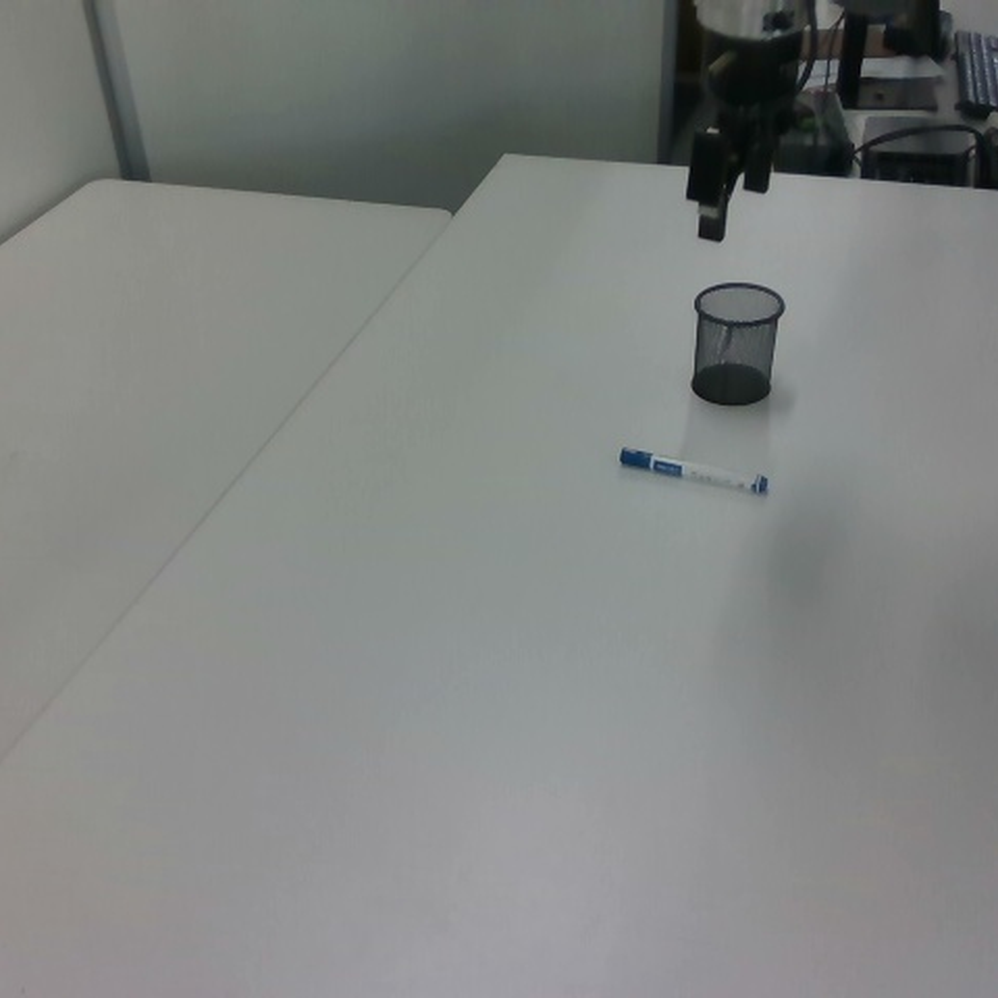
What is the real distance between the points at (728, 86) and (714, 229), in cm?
11.5
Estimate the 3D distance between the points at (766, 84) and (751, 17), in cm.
5.7
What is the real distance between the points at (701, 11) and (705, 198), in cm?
13.8
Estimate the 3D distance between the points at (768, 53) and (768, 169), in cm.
15.1
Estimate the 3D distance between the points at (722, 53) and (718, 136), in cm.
6.1
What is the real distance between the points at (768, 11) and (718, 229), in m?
0.178
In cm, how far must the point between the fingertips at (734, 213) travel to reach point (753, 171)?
4.7
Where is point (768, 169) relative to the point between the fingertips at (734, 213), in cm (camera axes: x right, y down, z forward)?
3.0, -3.9, 0.6
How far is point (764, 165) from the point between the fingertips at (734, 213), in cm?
5.0
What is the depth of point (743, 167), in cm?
100.8
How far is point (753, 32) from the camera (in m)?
0.931
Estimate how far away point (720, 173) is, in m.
0.983
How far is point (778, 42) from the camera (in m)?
0.951
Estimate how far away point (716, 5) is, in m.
0.934
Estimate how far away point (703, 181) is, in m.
1.017
